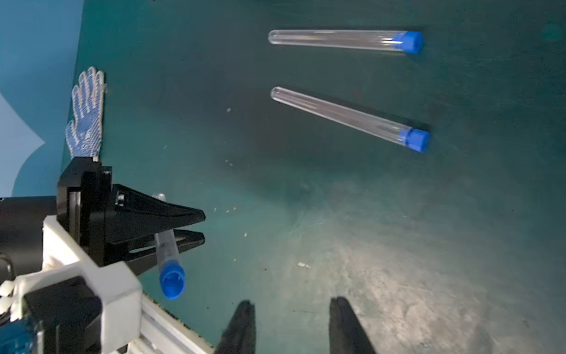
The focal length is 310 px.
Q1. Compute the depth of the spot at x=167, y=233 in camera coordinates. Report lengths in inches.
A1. 9.9

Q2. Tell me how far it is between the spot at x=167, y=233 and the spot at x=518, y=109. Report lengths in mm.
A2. 270

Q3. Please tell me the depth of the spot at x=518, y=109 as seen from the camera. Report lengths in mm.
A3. 212

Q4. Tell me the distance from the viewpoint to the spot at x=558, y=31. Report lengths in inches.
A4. 7.8

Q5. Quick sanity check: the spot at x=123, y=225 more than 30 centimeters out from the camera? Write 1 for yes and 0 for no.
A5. 0

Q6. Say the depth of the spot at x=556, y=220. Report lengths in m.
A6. 0.202

